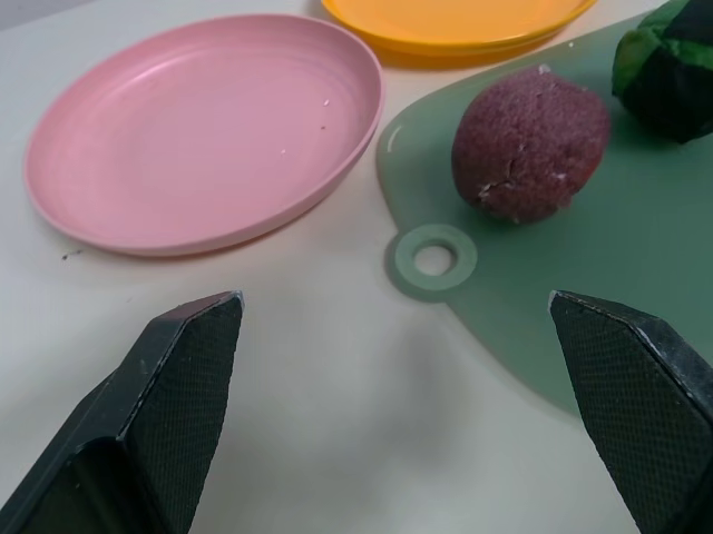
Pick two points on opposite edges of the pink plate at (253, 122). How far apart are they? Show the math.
Actual span ≈ 19.1 cm
Edge pixels: (28, 187), (383, 85)
Span in the image = sqrt((383 - 28)^2 + (187 - 85)^2) = 369 px
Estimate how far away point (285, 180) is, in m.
0.227
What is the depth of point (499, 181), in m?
0.165
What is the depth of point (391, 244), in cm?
20.0
